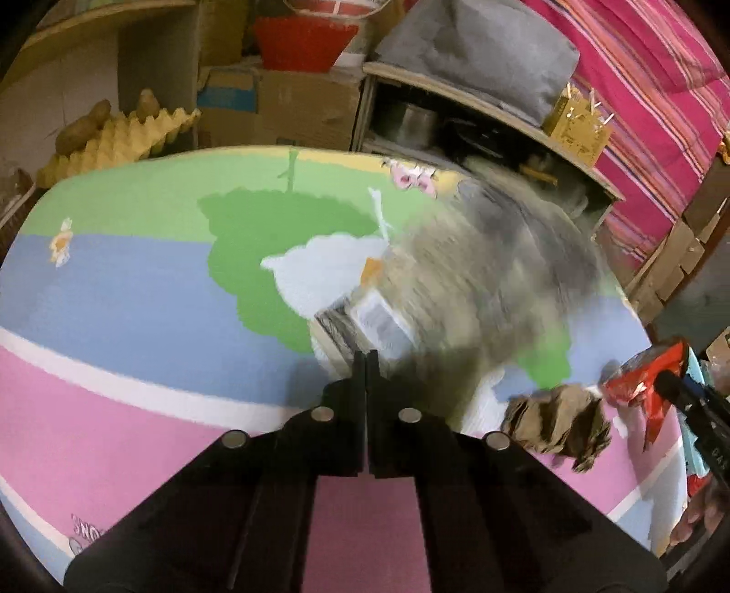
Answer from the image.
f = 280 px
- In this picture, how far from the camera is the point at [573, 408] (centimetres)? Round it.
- 10 centimetres
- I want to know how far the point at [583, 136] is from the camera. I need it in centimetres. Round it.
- 47 centimetres
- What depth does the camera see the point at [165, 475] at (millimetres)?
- 77 millimetres
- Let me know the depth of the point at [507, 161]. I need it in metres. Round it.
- 0.64 metres
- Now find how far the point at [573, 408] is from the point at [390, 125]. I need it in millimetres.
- 735 millimetres
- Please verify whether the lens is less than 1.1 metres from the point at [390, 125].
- yes
